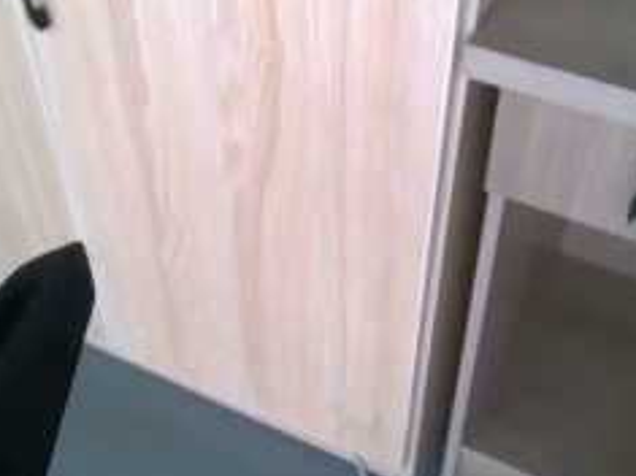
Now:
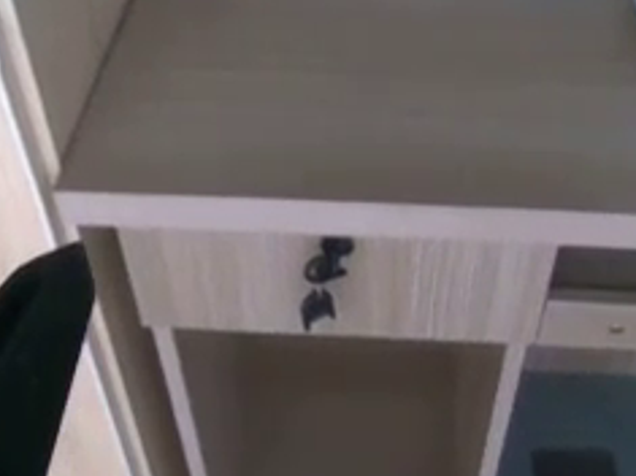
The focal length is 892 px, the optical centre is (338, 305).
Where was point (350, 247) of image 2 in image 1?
out of view
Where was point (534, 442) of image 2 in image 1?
out of view
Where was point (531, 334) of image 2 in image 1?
out of view
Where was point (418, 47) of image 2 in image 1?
out of view
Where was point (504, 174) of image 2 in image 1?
out of view
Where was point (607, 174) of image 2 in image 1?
out of view
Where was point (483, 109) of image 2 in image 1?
out of view
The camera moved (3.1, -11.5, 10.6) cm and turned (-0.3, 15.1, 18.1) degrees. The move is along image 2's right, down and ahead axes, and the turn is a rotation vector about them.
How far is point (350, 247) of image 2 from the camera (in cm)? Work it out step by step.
In image 1: out of view, so can't triangulate
Depth by eye: about 55.4 cm
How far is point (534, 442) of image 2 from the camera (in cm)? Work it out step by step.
In image 1: out of view, so can't triangulate
Depth by eye: about 114.1 cm
